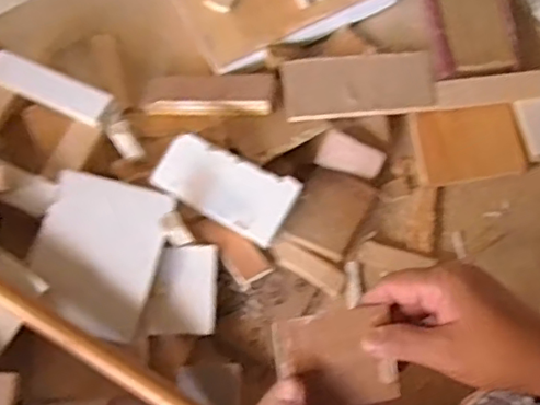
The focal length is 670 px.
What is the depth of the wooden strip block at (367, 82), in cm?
54.3
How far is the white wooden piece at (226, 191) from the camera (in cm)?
50.5
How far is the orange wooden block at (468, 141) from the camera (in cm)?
53.8
